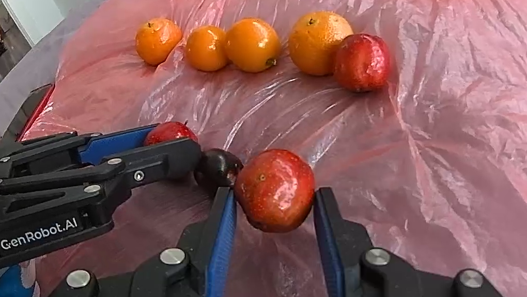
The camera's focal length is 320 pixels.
- To crop the bright red round fruit at [276, 186] out of this picture while leaving the red apple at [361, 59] in, which edge, left or right, should the crop come from?
- Left.
- If the bright red round fruit at [276, 186] is tapped gently on its right side as the camera sees it, so it shifts a bit, are the red apple and the bright red round fruit at [276, 186] closer together or further apart afterwards?
- Further apart.
- Suppose the red apple and the bright red round fruit at [276, 186] traded spots. Would the red apple then be farther from the camera than the bright red round fruit at [276, 186]?
- No.
